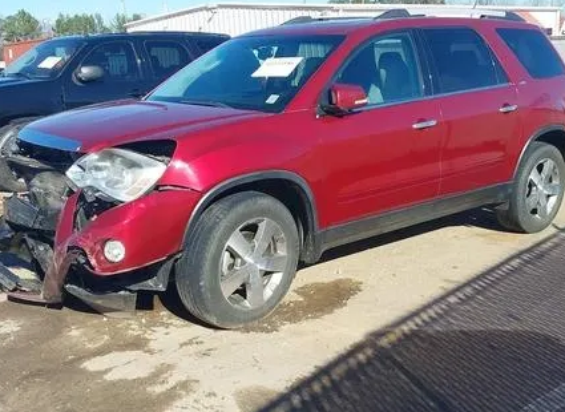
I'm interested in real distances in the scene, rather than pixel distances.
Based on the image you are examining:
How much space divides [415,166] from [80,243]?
2.45 m

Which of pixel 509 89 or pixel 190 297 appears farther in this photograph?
pixel 509 89

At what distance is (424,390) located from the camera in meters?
3.33

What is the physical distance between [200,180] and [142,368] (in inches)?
42.1

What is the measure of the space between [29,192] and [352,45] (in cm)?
235

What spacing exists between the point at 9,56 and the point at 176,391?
30792 mm

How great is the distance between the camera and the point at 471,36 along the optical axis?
17.8 feet

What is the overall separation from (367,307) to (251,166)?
127cm

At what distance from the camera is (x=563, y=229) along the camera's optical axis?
615 cm

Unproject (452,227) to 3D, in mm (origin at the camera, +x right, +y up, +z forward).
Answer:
(1596, -205, 6231)

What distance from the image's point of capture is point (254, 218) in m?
3.98

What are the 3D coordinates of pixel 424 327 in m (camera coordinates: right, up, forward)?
(0.87, -0.74, 4.06)

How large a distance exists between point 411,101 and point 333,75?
0.71 m

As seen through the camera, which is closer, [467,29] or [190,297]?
[190,297]

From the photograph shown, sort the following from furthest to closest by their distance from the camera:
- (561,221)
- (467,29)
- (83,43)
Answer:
(83,43) → (561,221) → (467,29)

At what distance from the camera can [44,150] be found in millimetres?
4080

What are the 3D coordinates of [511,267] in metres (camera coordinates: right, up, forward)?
(1.75, -0.47, 5.08)

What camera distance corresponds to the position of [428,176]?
4.94 meters

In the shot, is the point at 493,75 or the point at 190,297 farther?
the point at 493,75

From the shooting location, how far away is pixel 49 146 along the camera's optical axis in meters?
3.97

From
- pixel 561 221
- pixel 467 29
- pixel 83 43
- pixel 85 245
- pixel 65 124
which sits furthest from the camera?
pixel 83 43

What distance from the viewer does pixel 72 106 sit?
7.88 meters

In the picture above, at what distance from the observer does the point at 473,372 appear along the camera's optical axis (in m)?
3.49
